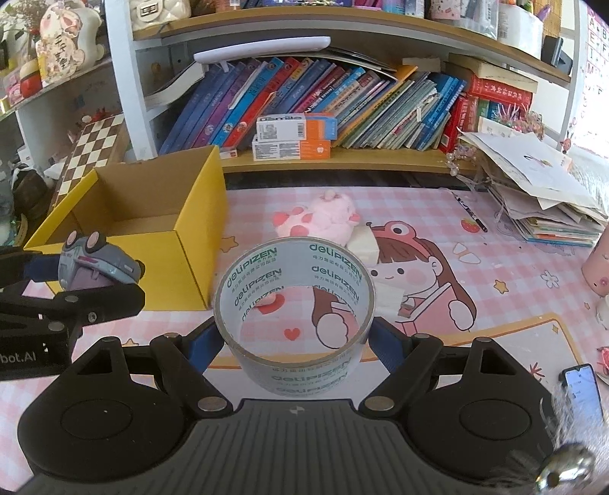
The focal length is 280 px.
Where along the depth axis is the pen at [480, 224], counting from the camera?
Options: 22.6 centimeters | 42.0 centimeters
42.0 centimeters
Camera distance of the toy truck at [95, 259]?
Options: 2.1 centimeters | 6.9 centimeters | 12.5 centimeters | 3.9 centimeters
12.5 centimeters
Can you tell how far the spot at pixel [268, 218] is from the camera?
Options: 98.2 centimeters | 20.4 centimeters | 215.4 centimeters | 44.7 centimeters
44.7 centimeters
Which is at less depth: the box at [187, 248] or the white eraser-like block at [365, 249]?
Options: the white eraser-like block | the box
the box
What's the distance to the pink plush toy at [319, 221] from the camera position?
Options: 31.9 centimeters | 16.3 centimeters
31.9 centimeters
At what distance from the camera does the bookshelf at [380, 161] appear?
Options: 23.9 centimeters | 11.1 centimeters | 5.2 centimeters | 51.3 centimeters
51.3 centimeters
